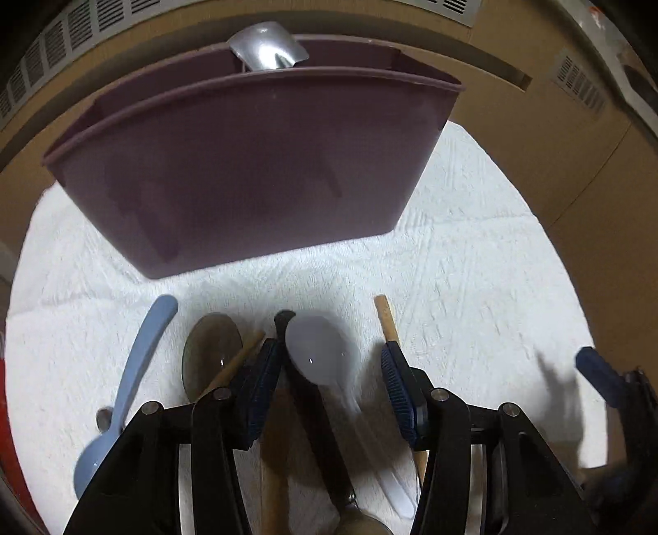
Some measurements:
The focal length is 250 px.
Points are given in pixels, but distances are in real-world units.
dist the spot at [410, 478] to the spot at [346, 114] ... 165 millimetres
viewer distance to the spot at [360, 231] ... 147 millimetres
range to the spot at [308, 459] ... 98 millimetres
depth at the spot at [410, 478] ... 95 millimetres
closer to viewer the spot at [518, 436] vs the spot at [346, 114] ... the spot at [518, 436]
camera range to the spot at [446, 195] ... 186 millimetres
viewer distance to the spot at [192, 359] ... 105 millimetres
